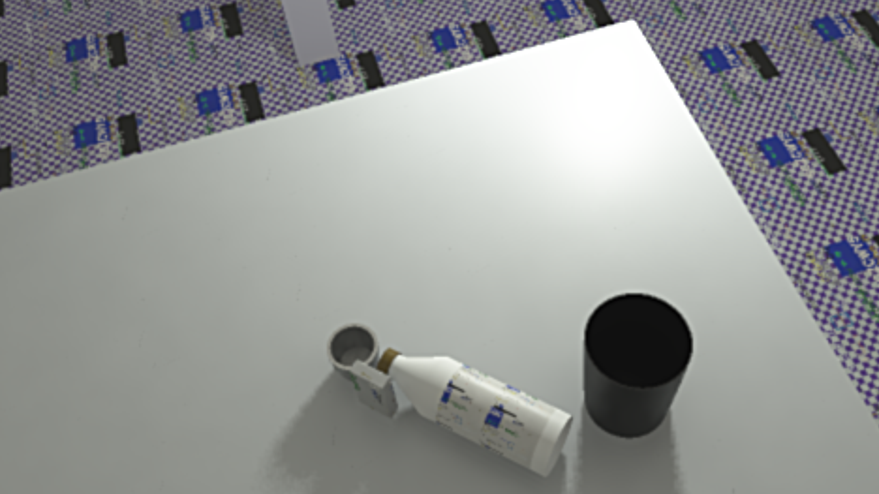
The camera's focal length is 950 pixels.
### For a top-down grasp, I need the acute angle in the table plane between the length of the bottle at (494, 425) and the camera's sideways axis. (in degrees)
29

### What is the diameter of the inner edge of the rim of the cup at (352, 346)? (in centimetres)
4.5

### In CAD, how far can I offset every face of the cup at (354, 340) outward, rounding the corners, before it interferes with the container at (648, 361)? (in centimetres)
20.6

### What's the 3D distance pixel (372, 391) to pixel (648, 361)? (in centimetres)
28.0

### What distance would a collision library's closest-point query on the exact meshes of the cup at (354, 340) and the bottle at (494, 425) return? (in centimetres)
0.6

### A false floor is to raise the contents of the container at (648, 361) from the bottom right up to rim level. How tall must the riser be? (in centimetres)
12.3

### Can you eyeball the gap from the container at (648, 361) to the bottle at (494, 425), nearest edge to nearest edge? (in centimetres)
2.2

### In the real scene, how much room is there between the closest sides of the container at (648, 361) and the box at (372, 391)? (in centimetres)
18.3

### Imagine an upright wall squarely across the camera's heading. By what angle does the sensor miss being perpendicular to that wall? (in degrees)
33

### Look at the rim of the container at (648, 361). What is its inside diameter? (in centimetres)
9.5

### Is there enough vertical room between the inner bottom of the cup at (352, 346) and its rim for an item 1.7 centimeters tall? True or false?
True.

